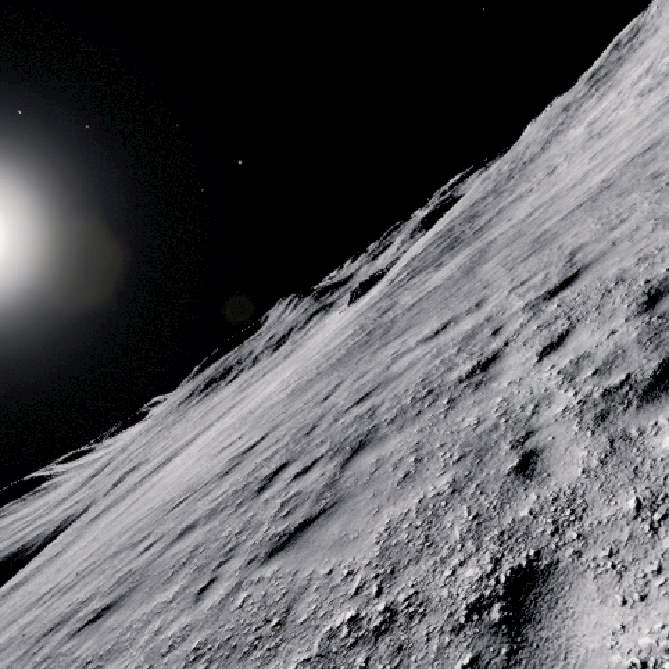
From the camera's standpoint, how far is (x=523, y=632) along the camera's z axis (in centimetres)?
255

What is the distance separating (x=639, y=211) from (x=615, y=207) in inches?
63.8

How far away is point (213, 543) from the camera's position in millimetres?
6726

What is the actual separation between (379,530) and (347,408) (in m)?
4.75

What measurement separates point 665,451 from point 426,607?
190cm

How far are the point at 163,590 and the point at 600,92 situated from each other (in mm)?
56724

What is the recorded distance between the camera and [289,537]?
5.33 metres

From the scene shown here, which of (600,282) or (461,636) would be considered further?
(600,282)

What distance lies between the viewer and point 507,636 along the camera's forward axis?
2.58m

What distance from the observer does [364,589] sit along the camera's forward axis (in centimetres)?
367

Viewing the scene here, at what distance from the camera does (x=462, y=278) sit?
15.0m

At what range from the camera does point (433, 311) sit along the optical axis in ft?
42.3

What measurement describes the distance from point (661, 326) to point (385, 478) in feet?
10.5

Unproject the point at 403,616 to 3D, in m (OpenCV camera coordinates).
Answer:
(0.47, 1.97, 3.16)

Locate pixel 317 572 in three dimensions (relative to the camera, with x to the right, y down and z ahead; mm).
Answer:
(-180, 2289, 4295)

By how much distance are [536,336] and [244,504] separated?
5.32 metres

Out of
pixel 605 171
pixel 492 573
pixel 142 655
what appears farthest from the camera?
pixel 605 171

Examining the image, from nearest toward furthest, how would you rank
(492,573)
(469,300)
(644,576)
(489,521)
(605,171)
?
1. (644,576)
2. (492,573)
3. (489,521)
4. (469,300)
5. (605,171)

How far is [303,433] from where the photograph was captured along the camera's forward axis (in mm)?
9432

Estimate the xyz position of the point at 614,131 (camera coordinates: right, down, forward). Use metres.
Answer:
(13.89, -10.16, 22.94)

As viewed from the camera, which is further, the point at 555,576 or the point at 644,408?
the point at 644,408

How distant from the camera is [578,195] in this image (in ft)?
48.1

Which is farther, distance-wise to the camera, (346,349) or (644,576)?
(346,349)
